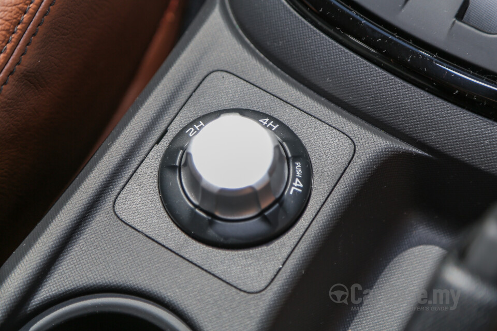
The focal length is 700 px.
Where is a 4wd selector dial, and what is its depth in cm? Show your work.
Position in the image: (234, 178)
Edge pixels: (158, 183), (311, 172)
Size in the image = sqrt((311 - 158)^2 + (183 - 172)^2) = 153 px
Physical size: about 6.2 cm
Distance = focal length * physical size / size in the image = 700 * 6.2 / 153 = 28.4 cm
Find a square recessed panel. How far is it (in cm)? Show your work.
Position in the image: (257, 257)
Edge pixels: (160, 243), (319, 121)
Size in the image = sqrt((319 - 160)^2 + (243 - 121)^2) = 200 px
Physical size: about 8.6 cm
Distance = focal length * physical size / size in the image = 700 * 8.6 / 200 = 30.1 cm
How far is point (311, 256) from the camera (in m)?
0.288
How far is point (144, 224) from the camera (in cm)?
29.2
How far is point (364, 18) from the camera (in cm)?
30.9
